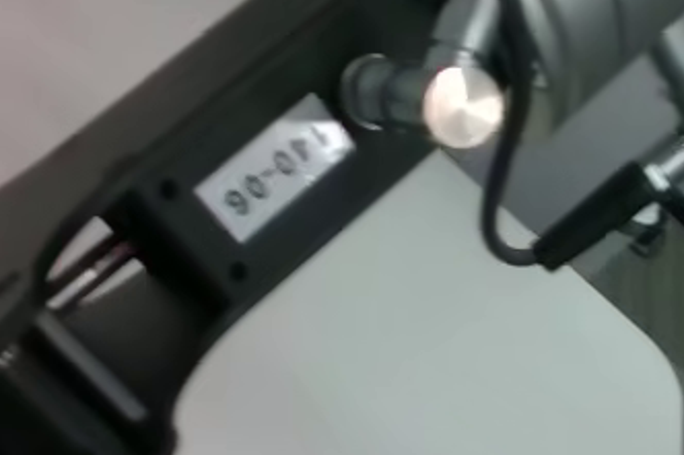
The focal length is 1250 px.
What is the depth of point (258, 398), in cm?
38.2
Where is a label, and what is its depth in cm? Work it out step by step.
Location: (262, 180)
Endpoints: (217, 218), (334, 120)
Apparent span = √((334 − 217)² + (218 − 120)²) = 153 px
Actual span ≈ 2.0 cm
Distance from the camera = focal length × actual span / apparent span = 1250 × 2.0 / 153 = 16.3 cm
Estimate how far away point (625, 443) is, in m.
0.529
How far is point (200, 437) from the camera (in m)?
0.355
